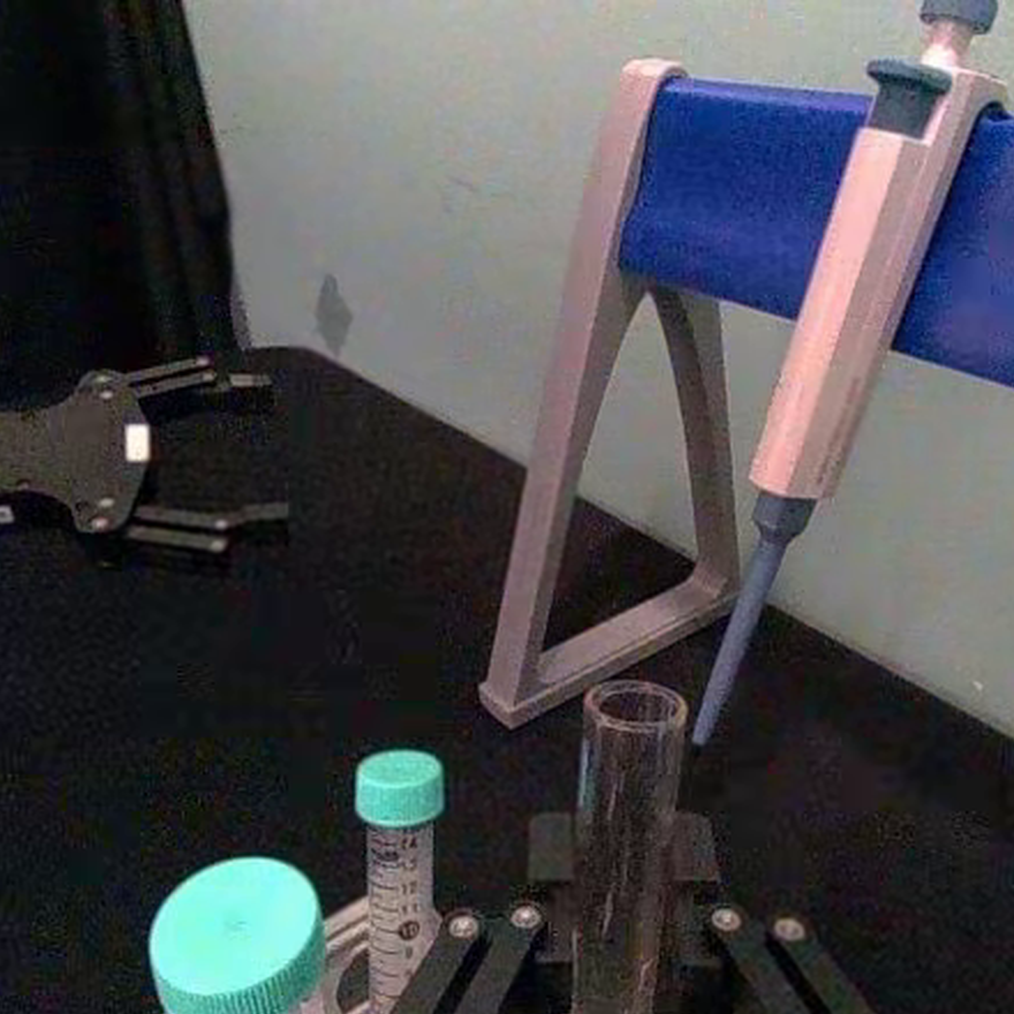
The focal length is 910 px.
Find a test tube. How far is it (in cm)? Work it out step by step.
Location: (632, 909)
Opposite edges: (574, 849), (666, 856)
Span in the image = sqrt((666 - 574)**2 + (856 - 849)**2) = 92 px
Actual span ~ 1.5 cm
Depth = focal length * actual span / span in the image = 910 * 1.5 / 92 = 14.8 cm
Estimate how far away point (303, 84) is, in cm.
71.8
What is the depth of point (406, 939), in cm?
23.5
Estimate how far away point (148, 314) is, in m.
0.927
